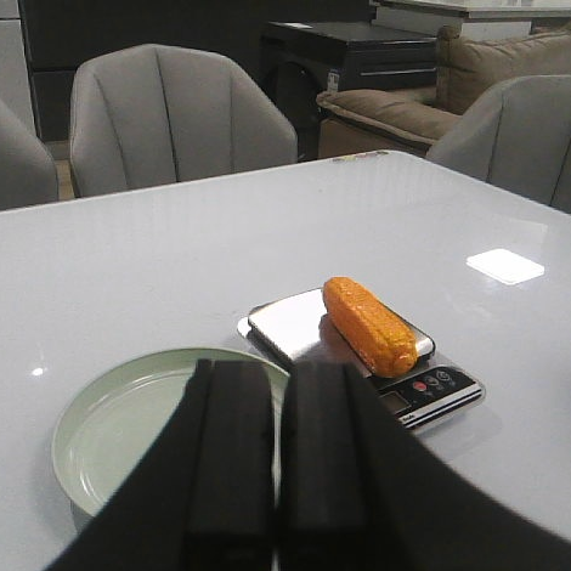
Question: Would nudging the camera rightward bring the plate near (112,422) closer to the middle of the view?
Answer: no

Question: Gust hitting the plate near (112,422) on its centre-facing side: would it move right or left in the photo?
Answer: left

